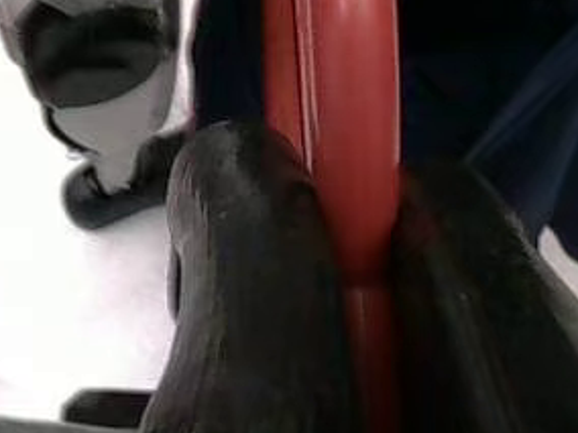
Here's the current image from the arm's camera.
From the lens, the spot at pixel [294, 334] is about 62 millimeters away.
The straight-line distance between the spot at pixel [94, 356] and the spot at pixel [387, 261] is 697 millimeters.
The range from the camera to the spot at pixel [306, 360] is 60 millimeters.
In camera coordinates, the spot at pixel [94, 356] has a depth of 741 millimeters.
